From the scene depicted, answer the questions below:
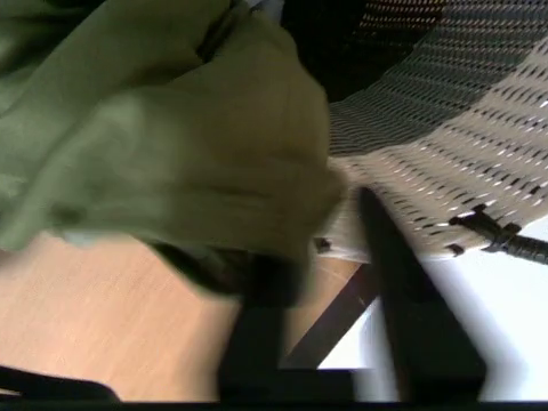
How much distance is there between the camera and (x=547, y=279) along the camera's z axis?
60.2cm

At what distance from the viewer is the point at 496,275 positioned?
2.157 ft

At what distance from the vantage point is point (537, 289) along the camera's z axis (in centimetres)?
61.2

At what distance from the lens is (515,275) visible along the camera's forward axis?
0.641 meters

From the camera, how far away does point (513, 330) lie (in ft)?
2.022
